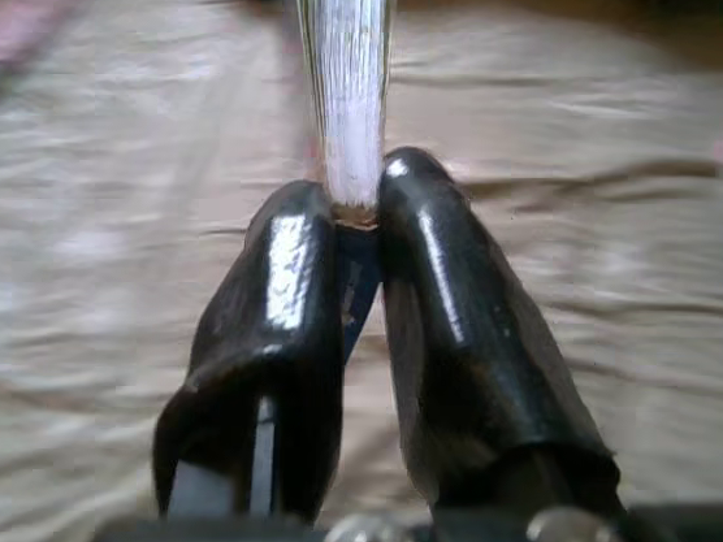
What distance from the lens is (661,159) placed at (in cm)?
55.8

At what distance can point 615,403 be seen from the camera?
0.413 meters

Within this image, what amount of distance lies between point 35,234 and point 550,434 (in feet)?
2.111

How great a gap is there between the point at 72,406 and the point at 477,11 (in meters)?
0.767

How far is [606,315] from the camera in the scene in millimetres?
461

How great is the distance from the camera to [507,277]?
0.245 ft

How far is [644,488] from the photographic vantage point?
1.219 ft

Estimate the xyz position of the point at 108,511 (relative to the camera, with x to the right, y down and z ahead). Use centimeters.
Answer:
(-19.1, 18.1, 38.4)

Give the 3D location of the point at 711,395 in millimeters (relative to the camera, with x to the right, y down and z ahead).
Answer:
(272, 97, 410)

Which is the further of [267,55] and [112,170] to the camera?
[267,55]

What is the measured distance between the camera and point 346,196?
0.088 m

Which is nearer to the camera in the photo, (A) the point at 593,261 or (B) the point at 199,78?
(A) the point at 593,261

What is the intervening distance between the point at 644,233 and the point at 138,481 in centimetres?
50.5

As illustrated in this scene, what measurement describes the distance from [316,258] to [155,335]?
1.491ft

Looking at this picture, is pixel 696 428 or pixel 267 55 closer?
pixel 696 428

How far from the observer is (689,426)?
1.303 ft

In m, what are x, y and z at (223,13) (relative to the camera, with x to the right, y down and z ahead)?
(-0.236, -0.436, 0.849)

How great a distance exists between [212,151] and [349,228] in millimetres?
596

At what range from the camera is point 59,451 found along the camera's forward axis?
0.415 m

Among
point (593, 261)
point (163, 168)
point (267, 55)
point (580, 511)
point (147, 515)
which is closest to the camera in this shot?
point (580, 511)

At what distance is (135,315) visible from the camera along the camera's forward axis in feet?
1.625

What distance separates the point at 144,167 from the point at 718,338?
62.8cm

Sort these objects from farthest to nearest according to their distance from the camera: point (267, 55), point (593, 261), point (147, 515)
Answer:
point (267, 55), point (593, 261), point (147, 515)
